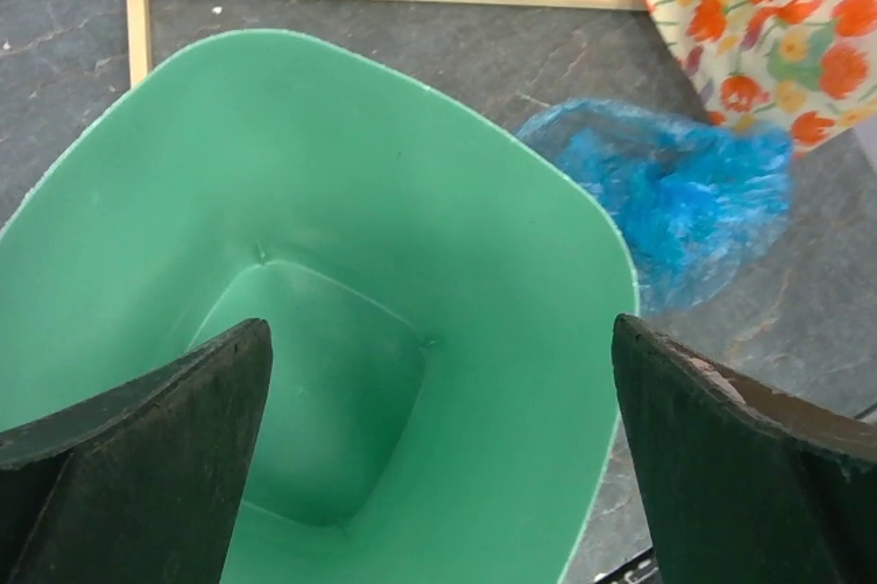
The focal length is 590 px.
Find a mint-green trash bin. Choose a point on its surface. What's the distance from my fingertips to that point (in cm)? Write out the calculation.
Where the fingertips would meet: at (439, 332), depth: about 14.9 cm
Mint-green trash bin: at (287, 191), depth: about 35.3 cm
Forward = object depth - fingertip depth = 35.3 - 14.9 = 20.4 cm
Right of the fingertips: about -9.4 cm
Down from the fingertips: about -5.9 cm
Straight-line distance = sqrt(forward^2 + right^2 + down^2) = sqrt(20.4^2 + (-9.4)^2 + (-5.9)^2) = 23.2 cm
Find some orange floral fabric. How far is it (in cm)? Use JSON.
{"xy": [813, 18], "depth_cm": 45.6}
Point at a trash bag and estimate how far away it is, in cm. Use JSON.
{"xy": [689, 180], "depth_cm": 51.9}
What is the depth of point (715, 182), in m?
0.515
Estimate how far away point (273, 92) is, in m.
0.254
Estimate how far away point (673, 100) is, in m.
0.614
